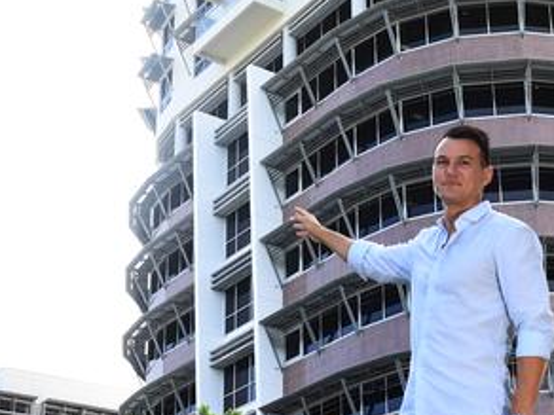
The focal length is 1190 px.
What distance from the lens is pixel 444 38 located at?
39.3m

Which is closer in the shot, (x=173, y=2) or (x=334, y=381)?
(x=334, y=381)

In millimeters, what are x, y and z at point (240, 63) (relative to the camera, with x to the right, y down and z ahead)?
(-1483, -5862, 49303)

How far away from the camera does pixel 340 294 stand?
3898 centimetres

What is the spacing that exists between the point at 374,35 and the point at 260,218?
7844 mm

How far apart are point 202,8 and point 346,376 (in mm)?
21018

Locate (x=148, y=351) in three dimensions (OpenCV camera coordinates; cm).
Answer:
(-556, 628, 5227)

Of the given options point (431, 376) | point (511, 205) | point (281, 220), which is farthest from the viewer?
point (281, 220)

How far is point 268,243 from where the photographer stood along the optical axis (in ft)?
142

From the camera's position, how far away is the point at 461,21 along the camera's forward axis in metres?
39.8

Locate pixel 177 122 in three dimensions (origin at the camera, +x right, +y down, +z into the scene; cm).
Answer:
(-436, -375, 5343)

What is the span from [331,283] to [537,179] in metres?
7.45

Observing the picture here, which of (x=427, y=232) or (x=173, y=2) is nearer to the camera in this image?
(x=427, y=232)

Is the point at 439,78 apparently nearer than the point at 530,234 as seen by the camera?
No

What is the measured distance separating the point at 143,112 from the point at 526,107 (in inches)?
998

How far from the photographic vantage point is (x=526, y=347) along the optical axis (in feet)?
12.1

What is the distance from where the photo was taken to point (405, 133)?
127 feet

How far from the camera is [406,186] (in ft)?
124

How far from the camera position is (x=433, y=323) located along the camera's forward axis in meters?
3.91

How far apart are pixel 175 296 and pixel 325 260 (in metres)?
10.4

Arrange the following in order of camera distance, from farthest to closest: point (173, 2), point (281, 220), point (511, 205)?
point (173, 2)
point (281, 220)
point (511, 205)

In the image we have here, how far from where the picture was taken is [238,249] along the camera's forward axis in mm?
46563

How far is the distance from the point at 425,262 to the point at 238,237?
4280 cm
